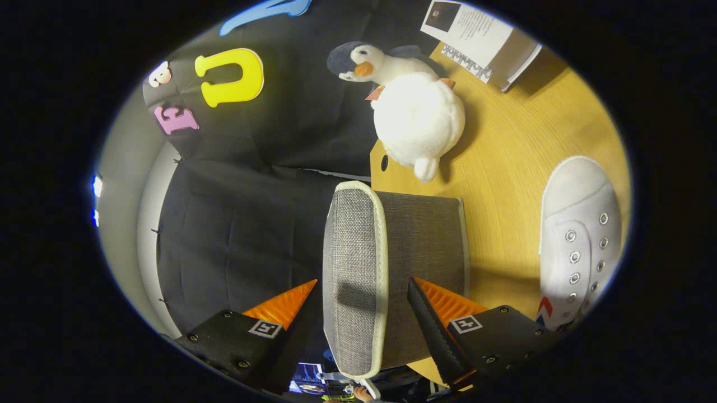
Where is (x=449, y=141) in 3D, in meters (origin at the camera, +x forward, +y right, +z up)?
(0.240, 0.129, 0.116)

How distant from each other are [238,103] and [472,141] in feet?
2.588

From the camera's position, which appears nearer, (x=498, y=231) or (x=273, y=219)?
(x=498, y=231)

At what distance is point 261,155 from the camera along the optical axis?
33.76 inches

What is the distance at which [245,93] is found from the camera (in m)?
0.424

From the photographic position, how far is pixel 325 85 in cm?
45.0

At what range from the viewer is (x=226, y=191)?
0.852 m

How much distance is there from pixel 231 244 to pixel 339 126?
869 mm

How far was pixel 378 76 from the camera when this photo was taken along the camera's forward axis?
0.233 metres

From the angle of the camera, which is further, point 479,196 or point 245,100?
point 245,100

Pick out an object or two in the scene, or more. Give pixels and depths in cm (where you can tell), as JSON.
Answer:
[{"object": "white lace-up shoe", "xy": [580, 234]}, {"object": "white booklet", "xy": [482, 38]}, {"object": "plush penguin", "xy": [417, 112], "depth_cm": 22.5}, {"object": "wooden table", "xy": [504, 168], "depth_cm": 19.2}, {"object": "grey fabric storage box", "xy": [425, 247]}]

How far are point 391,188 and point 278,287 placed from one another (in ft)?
2.592

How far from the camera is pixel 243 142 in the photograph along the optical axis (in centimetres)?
73.5

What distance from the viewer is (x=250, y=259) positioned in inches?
31.41

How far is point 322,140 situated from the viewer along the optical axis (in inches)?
29.66

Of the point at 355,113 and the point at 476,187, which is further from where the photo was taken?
the point at 355,113

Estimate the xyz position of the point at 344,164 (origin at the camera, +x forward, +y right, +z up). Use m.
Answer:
(0.942, -0.105, 0.271)

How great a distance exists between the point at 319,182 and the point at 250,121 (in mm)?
539
